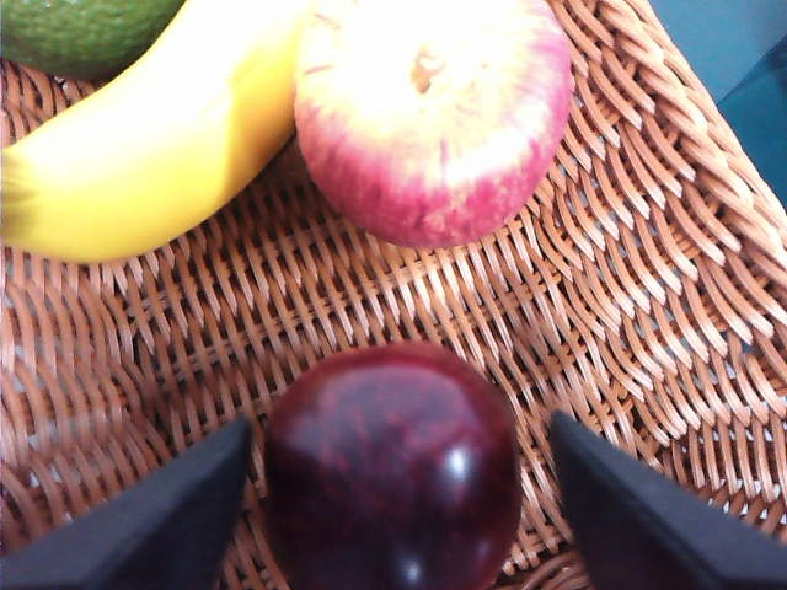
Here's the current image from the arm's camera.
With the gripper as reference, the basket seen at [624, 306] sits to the right.
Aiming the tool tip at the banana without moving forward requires 2.4 inches to the left and 2.1 inches up.
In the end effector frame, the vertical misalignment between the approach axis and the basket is 0.4 inches up.
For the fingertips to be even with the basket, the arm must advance 1.8 inches.
